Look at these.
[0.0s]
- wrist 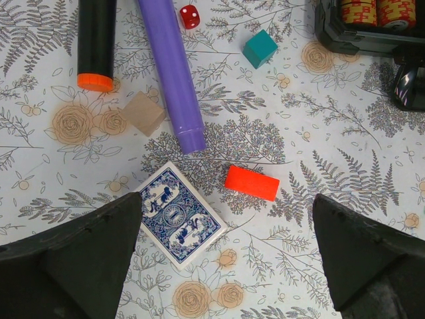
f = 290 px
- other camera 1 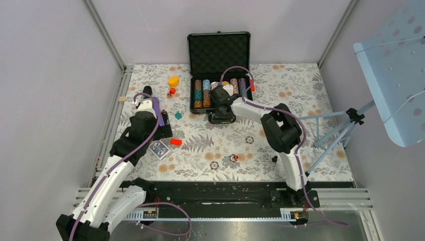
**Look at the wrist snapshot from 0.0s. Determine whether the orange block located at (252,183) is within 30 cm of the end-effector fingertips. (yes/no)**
Yes

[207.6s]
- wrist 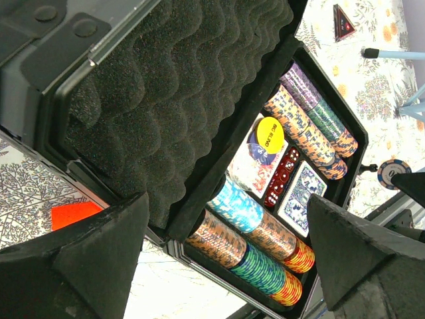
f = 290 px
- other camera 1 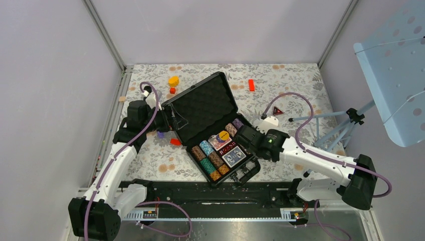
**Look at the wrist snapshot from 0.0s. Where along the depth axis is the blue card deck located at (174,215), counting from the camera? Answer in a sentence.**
Its depth is about 28.2 cm.

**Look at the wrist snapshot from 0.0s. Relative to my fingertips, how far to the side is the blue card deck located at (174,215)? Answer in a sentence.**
My estimate is 5.1 cm to the left.

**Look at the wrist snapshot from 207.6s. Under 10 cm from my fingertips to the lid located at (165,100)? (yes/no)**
Yes

